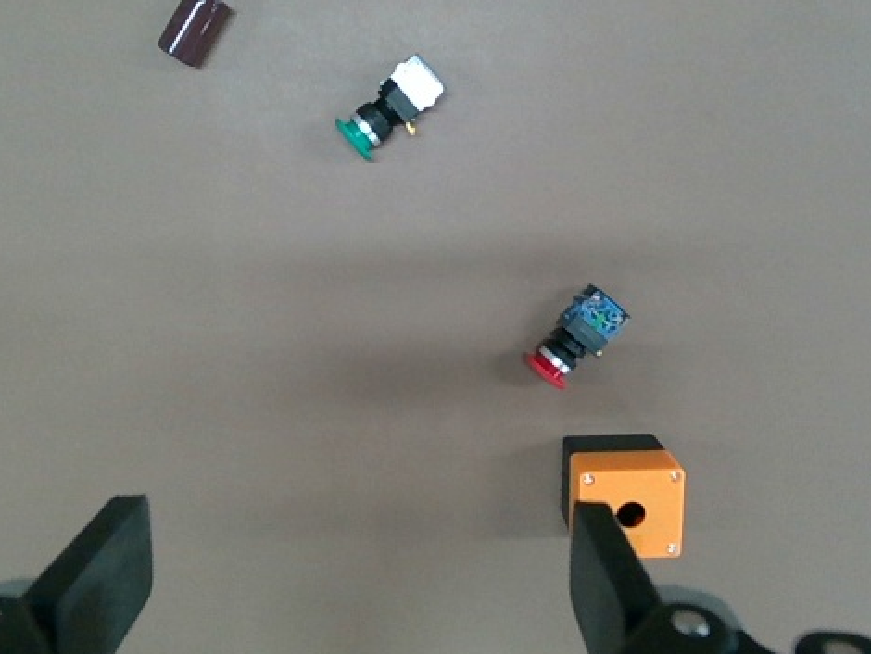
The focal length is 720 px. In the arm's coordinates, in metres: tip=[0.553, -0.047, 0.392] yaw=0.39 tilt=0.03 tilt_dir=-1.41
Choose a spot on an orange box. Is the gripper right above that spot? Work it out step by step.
Orange box: at (623, 493)
Where the gripper would land: (398, 260)
Gap right in the picture ≈ 0.164 m
Gap up in the picture ≈ -0.169 m
Picture right, in the arm's axes = (cos(yaw), sin(yaw)) = (cos(0.39), sin(0.39)) = (0.925, 0.380)
Picture up, in the arm's axes = (-sin(yaw), cos(yaw)) = (-0.380, 0.925)
Move = gap right × picture right + gap up × picture up = 0.164 × (0.925, 0.380) + (-0.169) × (-0.380, 0.925) = (0.216, -0.094) m
Target = tip + move = (0.553, -0.047) + (0.216, -0.094) = (0.769, -0.141) m
Length of the move = √(0.216² + (-0.094)²) = 0.236 m
Lined up (within 0.02 m)? 0.236 ≥ 0.02, so no
